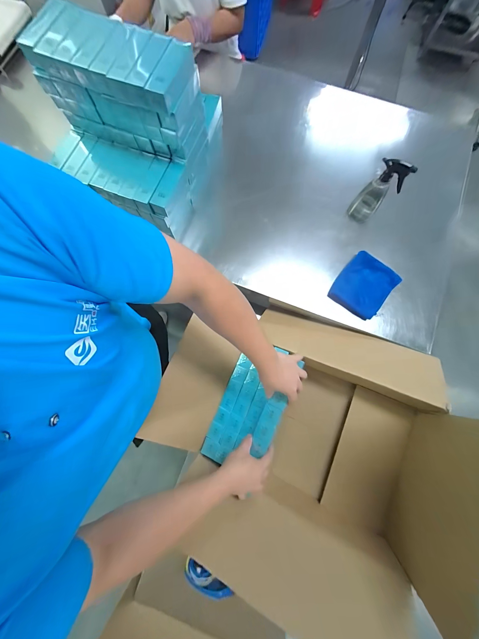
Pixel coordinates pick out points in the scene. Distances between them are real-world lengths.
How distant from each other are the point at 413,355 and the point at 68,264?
81.6 centimetres

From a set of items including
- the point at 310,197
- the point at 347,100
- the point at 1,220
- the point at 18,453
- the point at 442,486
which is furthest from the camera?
the point at 347,100

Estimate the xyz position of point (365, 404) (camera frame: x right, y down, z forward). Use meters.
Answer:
(0.375, 0.251, 0.687)

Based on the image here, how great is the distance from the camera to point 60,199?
0.182 metres

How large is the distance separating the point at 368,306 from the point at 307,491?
57.4cm

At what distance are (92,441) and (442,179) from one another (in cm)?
142.7

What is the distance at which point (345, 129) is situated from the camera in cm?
92.9

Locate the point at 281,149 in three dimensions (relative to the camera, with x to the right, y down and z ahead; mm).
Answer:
(184, -740, 1008)

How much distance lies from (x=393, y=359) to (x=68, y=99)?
1.079 metres

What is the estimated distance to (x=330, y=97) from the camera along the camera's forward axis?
0.902 m

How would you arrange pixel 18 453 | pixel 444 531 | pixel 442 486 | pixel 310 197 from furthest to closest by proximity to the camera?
1. pixel 310 197
2. pixel 442 486
3. pixel 444 531
4. pixel 18 453

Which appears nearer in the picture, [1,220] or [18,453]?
[1,220]

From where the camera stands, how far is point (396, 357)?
25.68 inches

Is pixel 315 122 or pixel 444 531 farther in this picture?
pixel 315 122

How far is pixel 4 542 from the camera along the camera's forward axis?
0.602 ft

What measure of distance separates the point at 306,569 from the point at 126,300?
1.990ft

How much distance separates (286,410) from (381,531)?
36.9cm

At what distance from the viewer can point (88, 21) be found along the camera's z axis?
0.502 m

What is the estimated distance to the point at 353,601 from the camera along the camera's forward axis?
0.401 meters

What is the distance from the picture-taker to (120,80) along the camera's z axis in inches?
18.44

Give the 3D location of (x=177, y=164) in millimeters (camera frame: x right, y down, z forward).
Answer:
(-172, -428, 641)

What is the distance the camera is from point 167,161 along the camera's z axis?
2.122 ft

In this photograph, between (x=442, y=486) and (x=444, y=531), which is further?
(x=442, y=486)
